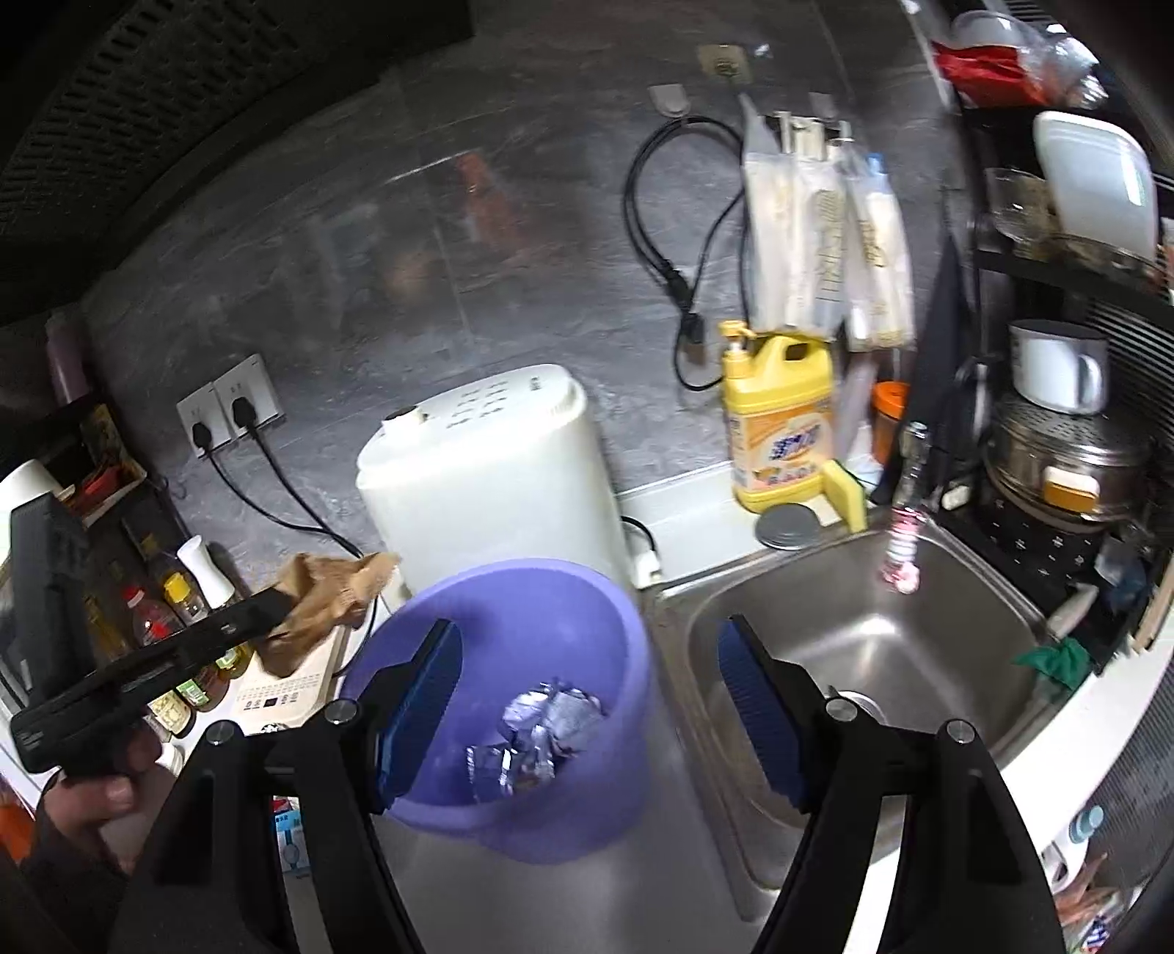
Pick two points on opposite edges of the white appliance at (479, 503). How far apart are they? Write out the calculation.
True size ≈ 18.9 cm
Edge pixels: (380, 531), (605, 469)
Size in the image = √((605 − 380)² + (531 − 469)²) = 233 px
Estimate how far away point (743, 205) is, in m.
0.436
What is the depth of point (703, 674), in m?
0.402
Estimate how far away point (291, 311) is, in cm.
41.7
